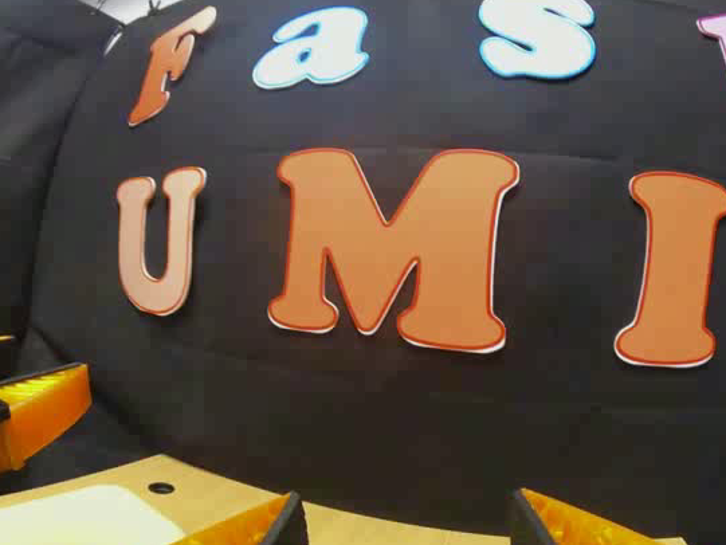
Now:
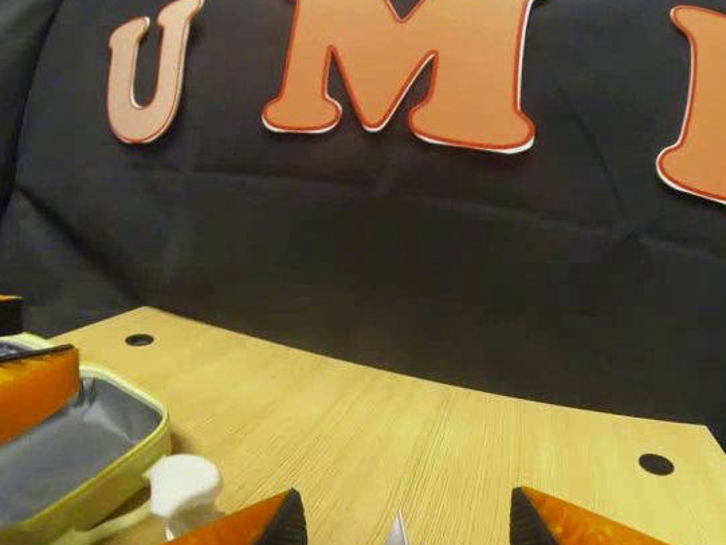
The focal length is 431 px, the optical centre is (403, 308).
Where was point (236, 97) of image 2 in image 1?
[243, 284]
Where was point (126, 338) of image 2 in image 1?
[149, 485]
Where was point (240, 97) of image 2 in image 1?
[247, 285]
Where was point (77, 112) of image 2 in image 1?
[88, 263]
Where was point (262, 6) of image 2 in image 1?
[260, 189]
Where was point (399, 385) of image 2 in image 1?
[400, 535]
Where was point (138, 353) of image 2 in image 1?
[161, 499]
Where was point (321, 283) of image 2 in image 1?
[327, 453]
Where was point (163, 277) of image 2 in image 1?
[179, 434]
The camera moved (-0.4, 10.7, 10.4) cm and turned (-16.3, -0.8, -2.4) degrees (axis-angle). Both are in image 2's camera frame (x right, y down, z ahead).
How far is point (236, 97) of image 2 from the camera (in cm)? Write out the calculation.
In image 1: (243, 284)
Lens distortion: too large to triangulate
Estimated depth ≈ 51.4 cm
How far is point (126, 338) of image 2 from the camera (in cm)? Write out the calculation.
In image 1: (149, 485)
Lens distortion: too large to triangulate
Estimated depth ≈ 62.2 cm
